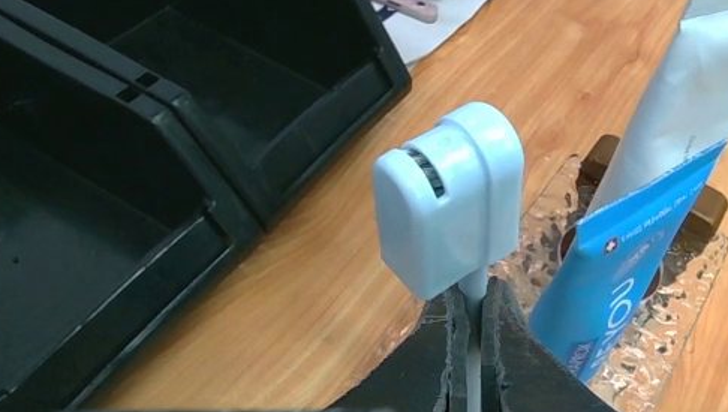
**Question:** Looking at this photo, what's the depth of the black three-compartment organizer located at <59, 152> (cm)? Round it. Number only.
**Answer:** 34

**Question:** Could you figure out which of the blue toothpaste tube located at <610, 279> and the pale toothbrush located at <450, 206> is farther away?
**Answer:** blue toothpaste tube

**Question:** Estimate the true distance between the pale toothbrush located at <450, 206> and the black three-compartment organizer located at <59, 152>. Measure in cm. Round it. Number only.
**Answer:** 30

**Question:** What distance is the spot at pixel <180, 402> from the camera at (cm)? Round it. Number only.
**Answer:** 28

**Question:** please estimate depth for the spot at pixel <283, 274>
Measure in cm. Round it. Number only.
**Answer:** 31

**Question:** Depth reading at the spot at pixel <354, 346> (cm)? Round it. Number only.
**Answer:** 29

